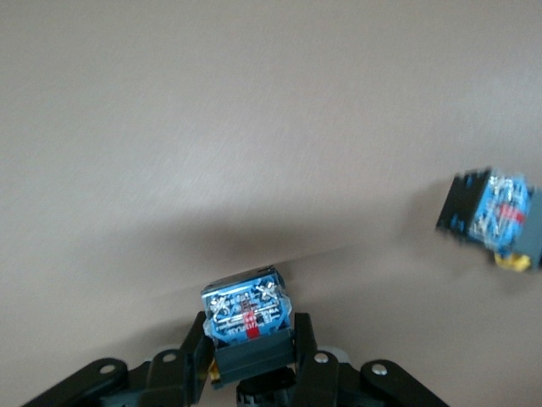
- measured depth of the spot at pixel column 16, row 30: 162mm
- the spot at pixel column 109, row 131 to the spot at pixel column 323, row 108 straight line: 112mm
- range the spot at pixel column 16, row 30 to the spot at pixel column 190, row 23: 84mm
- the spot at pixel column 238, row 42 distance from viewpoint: 172mm
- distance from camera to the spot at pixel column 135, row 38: 167mm
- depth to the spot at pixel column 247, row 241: 173mm
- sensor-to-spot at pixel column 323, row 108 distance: 177mm
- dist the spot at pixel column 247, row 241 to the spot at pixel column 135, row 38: 119mm
